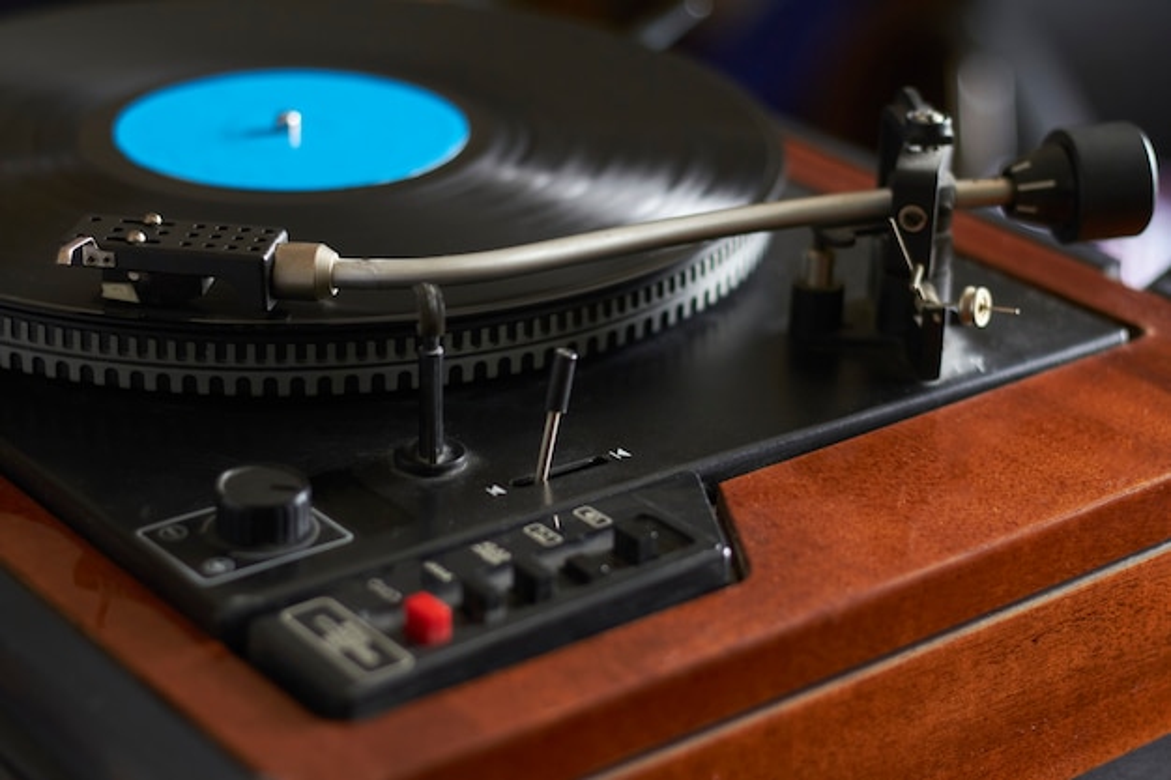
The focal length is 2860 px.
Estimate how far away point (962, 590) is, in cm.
67.6
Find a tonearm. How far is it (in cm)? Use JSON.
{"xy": [896, 216], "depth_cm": 74.0}
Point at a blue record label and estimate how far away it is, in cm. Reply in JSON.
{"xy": [292, 130], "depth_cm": 82.5}
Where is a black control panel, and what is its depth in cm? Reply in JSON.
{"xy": [492, 599], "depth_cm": 62.2}
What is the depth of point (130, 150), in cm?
80.5
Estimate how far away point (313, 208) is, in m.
0.757
